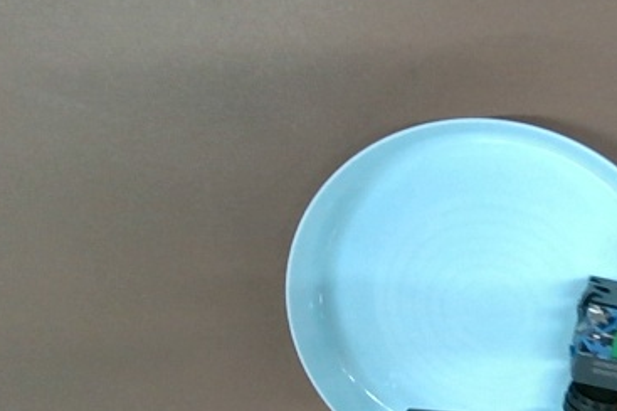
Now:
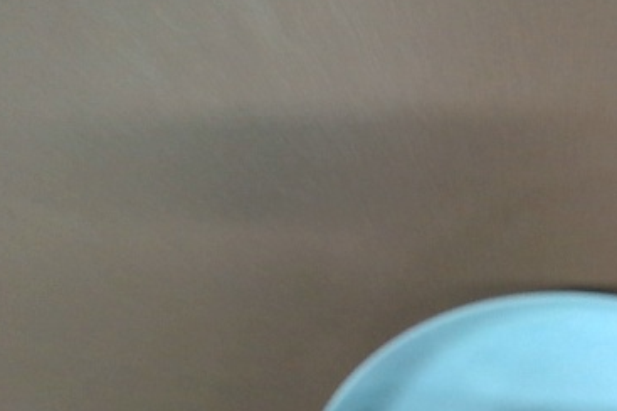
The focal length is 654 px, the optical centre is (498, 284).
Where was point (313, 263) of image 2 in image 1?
[281, 121]
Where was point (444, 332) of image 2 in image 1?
[380, 159]
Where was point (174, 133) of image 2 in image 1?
[166, 29]
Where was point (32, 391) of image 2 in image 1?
[72, 245]
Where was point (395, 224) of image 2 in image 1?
[339, 86]
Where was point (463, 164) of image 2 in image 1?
[382, 37]
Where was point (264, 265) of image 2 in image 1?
[245, 125]
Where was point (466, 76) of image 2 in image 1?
out of view
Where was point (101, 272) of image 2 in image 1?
[119, 143]
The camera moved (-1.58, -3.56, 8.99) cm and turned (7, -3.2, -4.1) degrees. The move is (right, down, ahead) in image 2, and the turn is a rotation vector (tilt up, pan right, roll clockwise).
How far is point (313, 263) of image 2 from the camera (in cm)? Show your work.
Same point in image 1: (281, 121)
Lens distortion: small
Corrected for the turn = (281, 121) rotated by (-7, 3.2, 4.1) degrees = (334, 193)
Disparity in y = 193 - 263 = -70 px
Pixels from centre = 193 - 284 = -91 px
Depth = (focal length * move down - pixels from centre * move ahead) / disparity = (654 * (-3.56) - (-91) * 8.99) / (-70) = (-2328.24 - (-818.09)) / (-70) = -1510.15 / (-70) = 21.6 cm
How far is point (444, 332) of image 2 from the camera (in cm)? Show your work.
Same point in image 1: (380, 159)
Lens distortion: small
Corrected for the turn = (380, 159) rotated by (-7, 3.2, 4.1) degrees = (425, 234)
Disparity in y = 234 - 332 = -98 px
Pixels from centre = 234 - 284 = -50 px
Depth = (focal length * move down - pixels from centre * move ahead) / disparity = (654 * (-3.56) - (-50) * 8.99) / (-98) = (-2328.24 - (-449.5)) / (-98) = -1878.74 / (-98) = 19.2 cm
